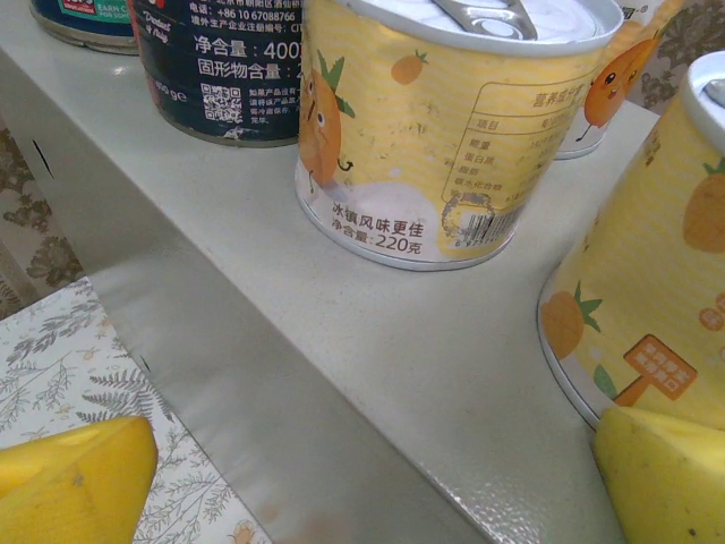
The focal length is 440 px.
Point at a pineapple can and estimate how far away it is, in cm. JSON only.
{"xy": [453, 125], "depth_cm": 9.3}
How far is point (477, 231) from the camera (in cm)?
11.6
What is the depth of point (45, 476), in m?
0.068
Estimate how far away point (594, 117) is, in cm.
16.0
